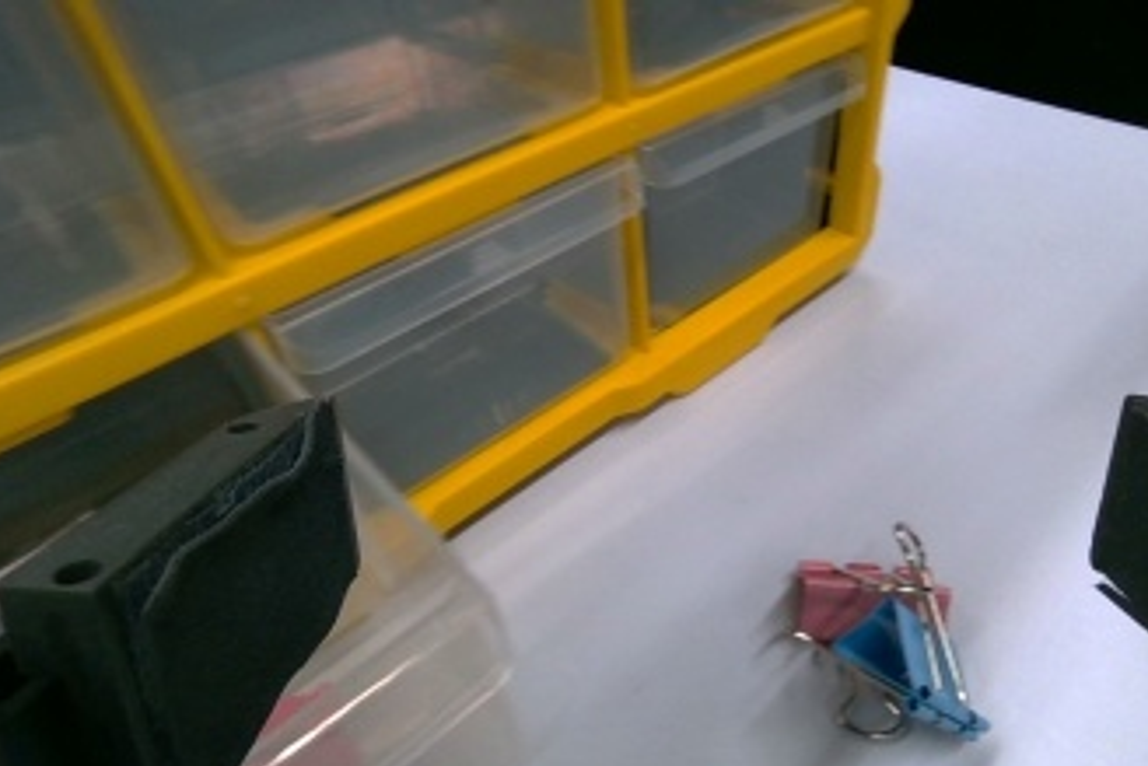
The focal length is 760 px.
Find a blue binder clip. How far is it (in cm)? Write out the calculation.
Position in the image: (897, 652)
Edge pixels: (845, 667), (946, 629)
Span in pixels = √((946 − 845)² + (667 − 629)²) = 108 px
True span ≈ 3.0 cm
Distance from the camera = focal length × true span / span in pixels = 760 × 3.0 / 108 = 21.1 cm
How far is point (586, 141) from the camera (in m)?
0.222
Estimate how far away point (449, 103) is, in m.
0.193
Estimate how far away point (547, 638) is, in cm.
23.4
